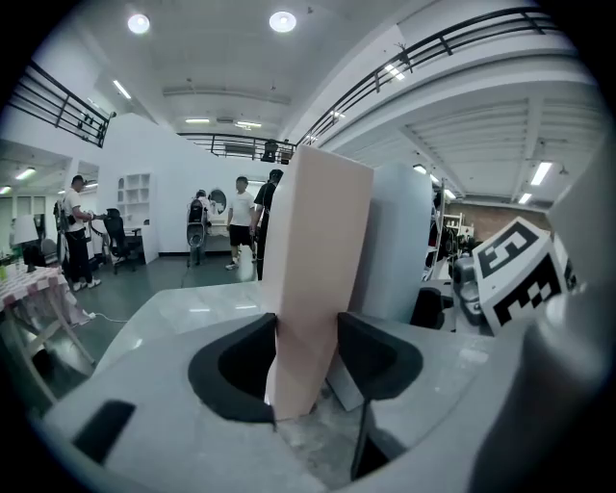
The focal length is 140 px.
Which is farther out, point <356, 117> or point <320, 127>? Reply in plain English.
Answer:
Of point <356, 117> and point <320, 127>, the one with the larger depth is point <320, 127>.
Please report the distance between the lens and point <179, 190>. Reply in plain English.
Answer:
In this image, the depth of point <179, 190> is roughly 244 centimeters.
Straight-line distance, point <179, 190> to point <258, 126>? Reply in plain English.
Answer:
The real-world distance between point <179, 190> and point <258, 126> is approximately 592 centimeters.
